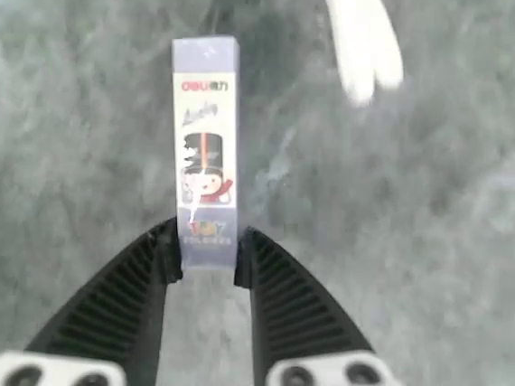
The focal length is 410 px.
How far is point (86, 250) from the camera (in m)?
0.155
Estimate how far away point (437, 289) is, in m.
0.161
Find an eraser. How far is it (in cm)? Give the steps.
Position in the image: (204, 170)
Edges: (205, 37), (205, 268)
Size in pixels = 268 - 37 = 231 px
Actual size ≈ 6.8 cm
Distance = focal length · actual size / size in pixels = 410 · 6.8 / 231 = 12.1 cm
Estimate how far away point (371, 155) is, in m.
0.143
